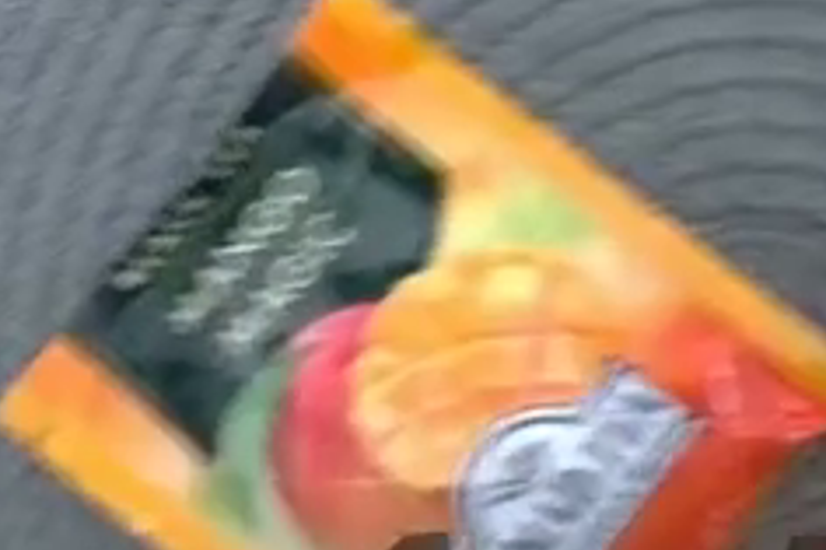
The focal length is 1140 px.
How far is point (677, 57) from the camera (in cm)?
13.4
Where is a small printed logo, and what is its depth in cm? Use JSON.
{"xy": [568, 467], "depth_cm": 12.3}
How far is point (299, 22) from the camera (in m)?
0.138
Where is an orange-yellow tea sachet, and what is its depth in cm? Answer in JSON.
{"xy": [411, 341], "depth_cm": 12.9}
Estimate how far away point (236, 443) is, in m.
0.130
